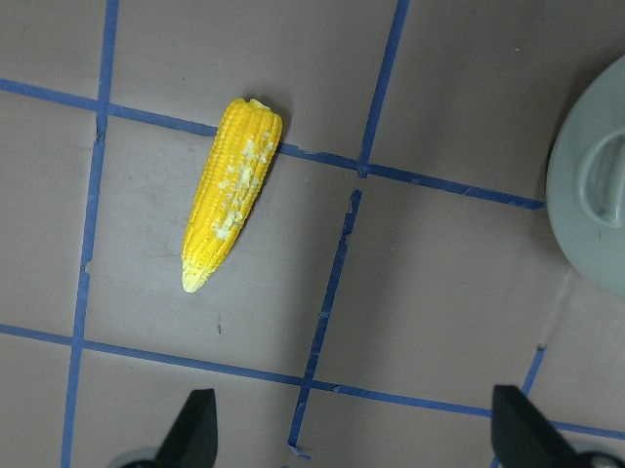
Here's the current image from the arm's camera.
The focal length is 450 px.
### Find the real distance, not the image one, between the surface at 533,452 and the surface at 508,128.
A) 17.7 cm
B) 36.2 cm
B

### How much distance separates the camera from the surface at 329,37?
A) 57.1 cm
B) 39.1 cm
B

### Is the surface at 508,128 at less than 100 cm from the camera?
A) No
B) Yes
B

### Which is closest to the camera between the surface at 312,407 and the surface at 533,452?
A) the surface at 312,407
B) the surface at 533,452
B

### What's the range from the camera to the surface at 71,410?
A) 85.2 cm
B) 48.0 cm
B

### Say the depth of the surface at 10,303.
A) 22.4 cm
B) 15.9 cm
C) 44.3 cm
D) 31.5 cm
C

